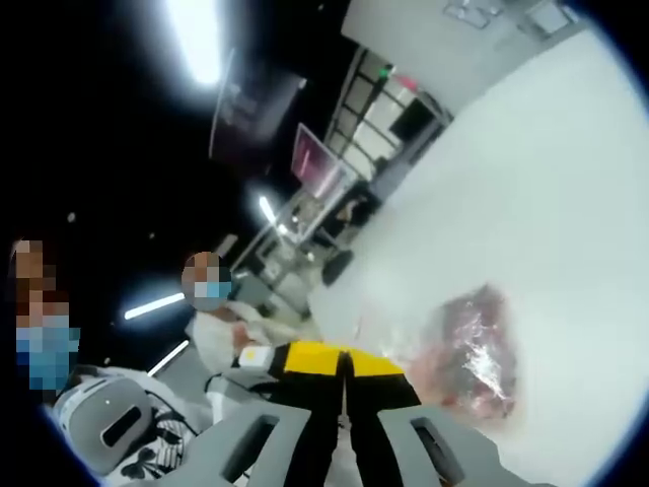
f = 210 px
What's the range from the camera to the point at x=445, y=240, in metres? Around 0.216 m.
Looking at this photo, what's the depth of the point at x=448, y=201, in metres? Around 0.278 m.
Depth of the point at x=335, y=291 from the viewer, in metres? Around 0.418 m.
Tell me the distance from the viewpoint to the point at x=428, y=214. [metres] Around 0.309 m.
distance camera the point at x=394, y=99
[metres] Around 2.915 m.
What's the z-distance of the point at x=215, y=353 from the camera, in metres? Around 0.535 m.
